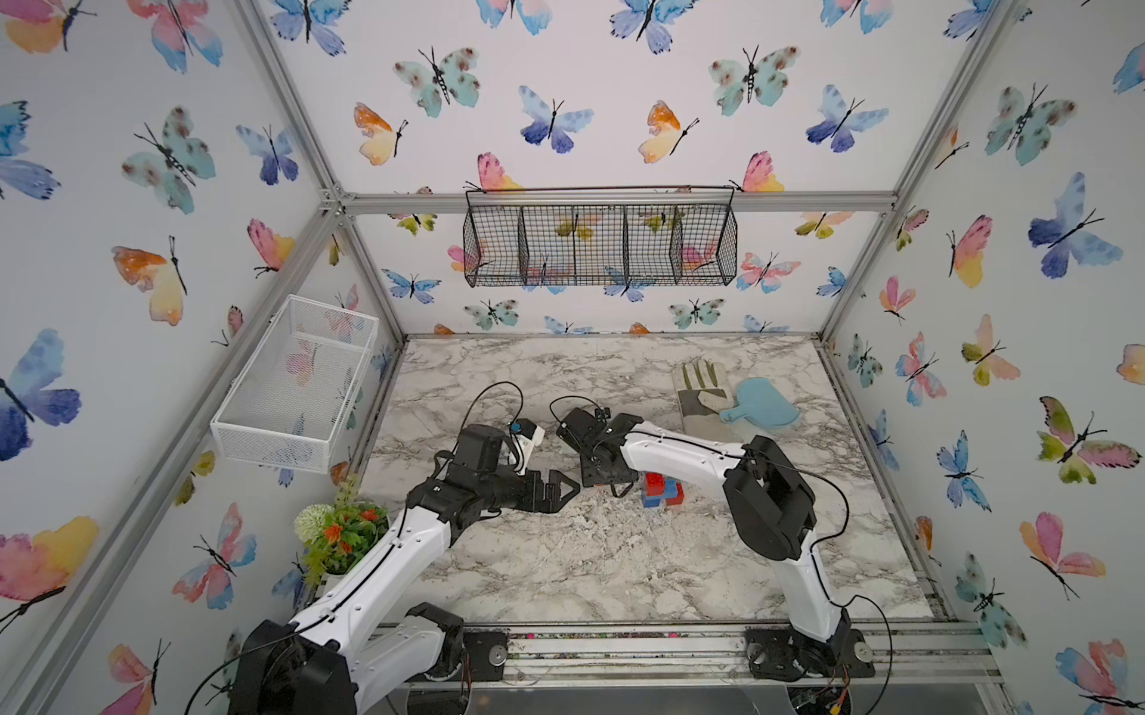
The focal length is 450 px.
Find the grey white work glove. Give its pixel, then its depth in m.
(711, 381), 1.123 m
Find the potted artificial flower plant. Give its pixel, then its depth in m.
(336, 536), 0.691 m
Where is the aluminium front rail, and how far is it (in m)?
(656, 653), 0.764 m
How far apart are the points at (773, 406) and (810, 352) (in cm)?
22.9
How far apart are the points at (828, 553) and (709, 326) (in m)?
0.635
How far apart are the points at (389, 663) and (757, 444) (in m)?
0.514
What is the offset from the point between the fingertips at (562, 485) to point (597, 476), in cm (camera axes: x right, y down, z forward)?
6.3, -0.8, 4.2
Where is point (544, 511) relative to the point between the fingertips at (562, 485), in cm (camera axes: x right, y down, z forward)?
-2.1, 1.7, -9.6
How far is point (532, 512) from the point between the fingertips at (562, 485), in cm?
11.2
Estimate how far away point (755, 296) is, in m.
1.170
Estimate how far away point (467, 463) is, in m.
0.631
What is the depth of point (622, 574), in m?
0.845
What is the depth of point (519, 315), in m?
1.230
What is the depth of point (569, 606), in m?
0.806
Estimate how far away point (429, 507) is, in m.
0.566
